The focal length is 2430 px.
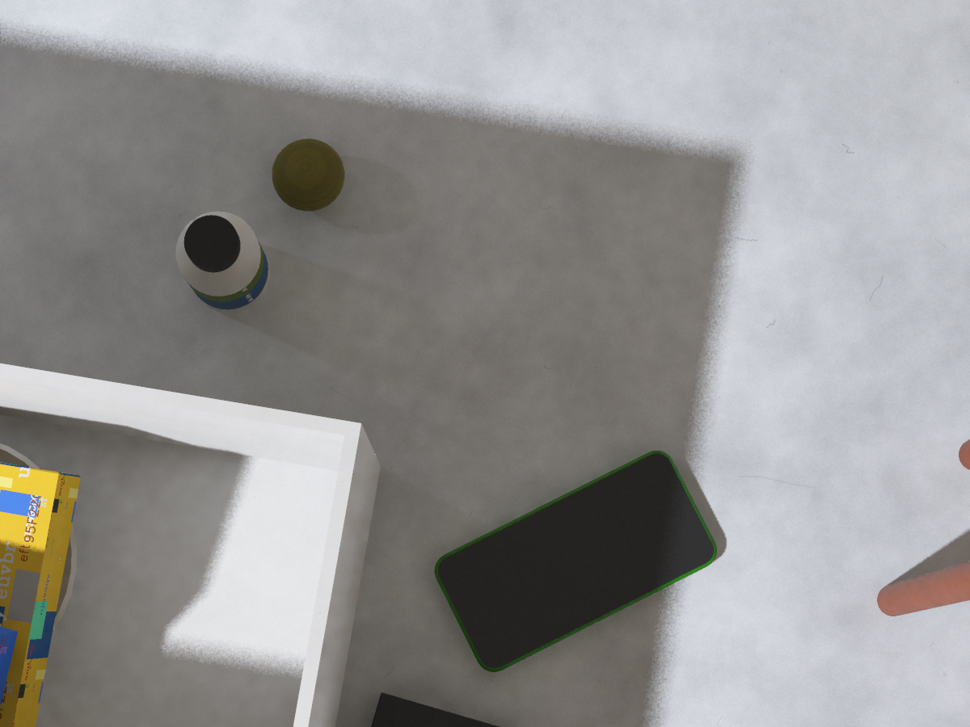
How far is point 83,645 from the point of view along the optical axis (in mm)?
1411

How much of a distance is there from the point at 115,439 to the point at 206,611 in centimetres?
11.5

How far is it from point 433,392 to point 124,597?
0.217 m

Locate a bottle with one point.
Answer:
(223,262)

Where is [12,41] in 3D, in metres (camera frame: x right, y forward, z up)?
(-0.285, 1.464, 0.194)

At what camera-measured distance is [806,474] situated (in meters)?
1.428

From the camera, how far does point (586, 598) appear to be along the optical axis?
1409 millimetres

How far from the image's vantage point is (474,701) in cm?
140.9

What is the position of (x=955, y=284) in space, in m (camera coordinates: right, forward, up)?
(0.279, 1.443, 0.047)

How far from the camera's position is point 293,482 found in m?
1.424

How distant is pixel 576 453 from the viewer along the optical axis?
4.690 ft

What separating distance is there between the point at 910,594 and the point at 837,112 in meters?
0.314

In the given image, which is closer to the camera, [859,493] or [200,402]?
[200,402]

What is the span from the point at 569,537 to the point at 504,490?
0.156 ft

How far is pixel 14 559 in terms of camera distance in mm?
1319

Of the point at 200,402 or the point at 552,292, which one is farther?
the point at 552,292

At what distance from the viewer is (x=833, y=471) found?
142.8cm
